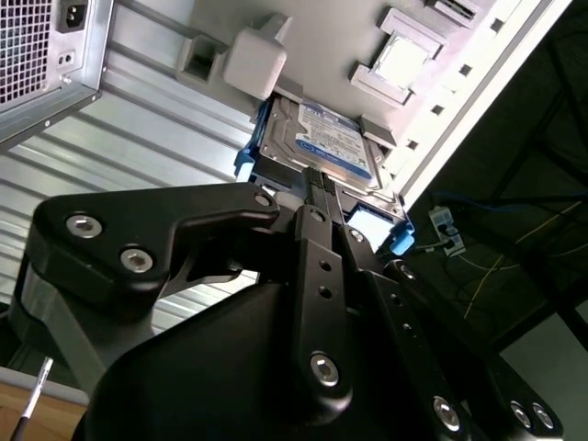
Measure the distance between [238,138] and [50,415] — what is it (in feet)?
3.14

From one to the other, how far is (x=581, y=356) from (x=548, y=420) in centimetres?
176.4

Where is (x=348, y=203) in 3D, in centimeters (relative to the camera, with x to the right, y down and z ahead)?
(3.4, -0.9, 22.4)

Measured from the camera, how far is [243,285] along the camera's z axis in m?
0.48

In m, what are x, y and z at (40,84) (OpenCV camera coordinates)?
(-0.191, -0.102, 0.273)

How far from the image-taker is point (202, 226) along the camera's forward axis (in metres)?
0.09

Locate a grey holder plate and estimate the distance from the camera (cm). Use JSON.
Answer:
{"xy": [312, 38], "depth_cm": 30.7}

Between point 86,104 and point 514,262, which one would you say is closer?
point 86,104

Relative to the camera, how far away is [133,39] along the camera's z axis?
321 millimetres

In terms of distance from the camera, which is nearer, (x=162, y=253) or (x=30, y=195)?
(x=162, y=253)

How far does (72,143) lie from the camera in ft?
1.24

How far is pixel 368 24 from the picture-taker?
299 mm

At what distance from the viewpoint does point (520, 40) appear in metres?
0.31

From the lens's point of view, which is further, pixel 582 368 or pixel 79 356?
pixel 582 368

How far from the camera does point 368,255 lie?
123 millimetres

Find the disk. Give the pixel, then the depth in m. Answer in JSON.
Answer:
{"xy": [322, 141], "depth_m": 0.260}

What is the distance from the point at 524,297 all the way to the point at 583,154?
0.68m

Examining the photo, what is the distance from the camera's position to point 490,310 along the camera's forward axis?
5.326 ft

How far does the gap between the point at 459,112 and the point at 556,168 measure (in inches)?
45.38
